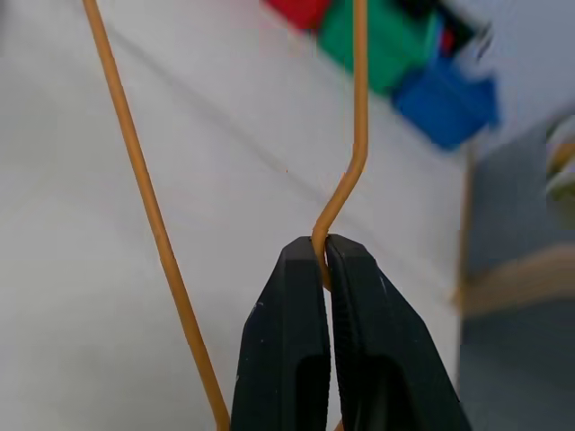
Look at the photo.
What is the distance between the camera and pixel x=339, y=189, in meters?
0.102 m
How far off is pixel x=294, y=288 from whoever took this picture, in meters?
0.069 m
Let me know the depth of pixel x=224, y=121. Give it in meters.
0.295 m
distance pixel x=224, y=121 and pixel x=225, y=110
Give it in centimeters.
1.4 cm
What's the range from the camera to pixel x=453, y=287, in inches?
14.6 in
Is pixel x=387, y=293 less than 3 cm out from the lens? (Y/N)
N
